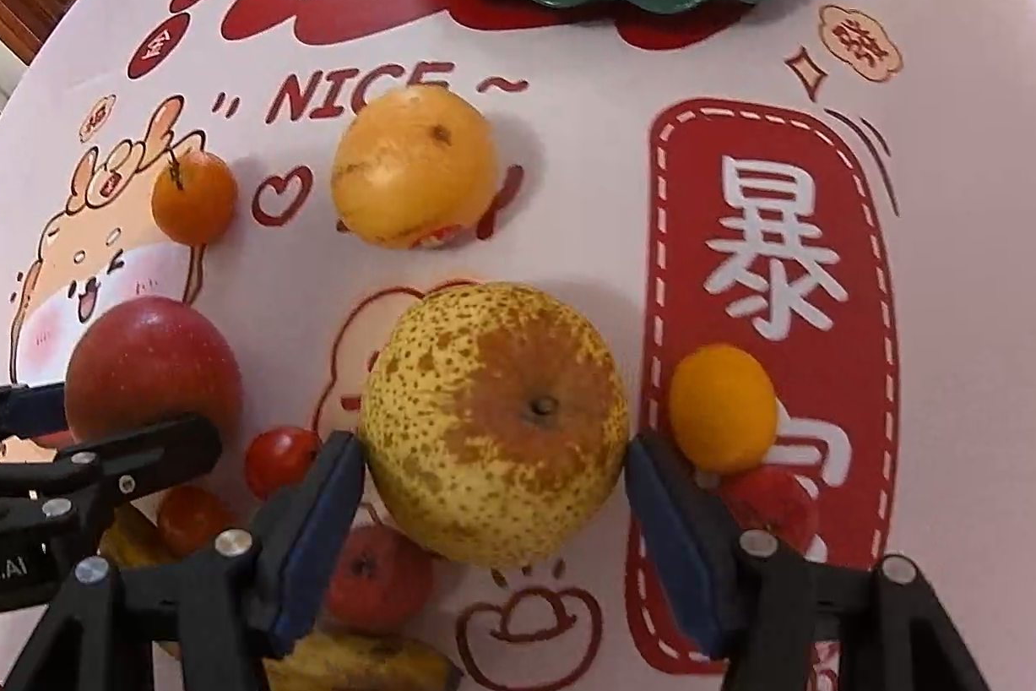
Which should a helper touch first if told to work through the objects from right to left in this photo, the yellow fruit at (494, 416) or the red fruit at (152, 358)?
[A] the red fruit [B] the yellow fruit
B
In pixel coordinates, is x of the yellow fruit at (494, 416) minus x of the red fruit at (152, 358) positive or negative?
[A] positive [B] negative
A
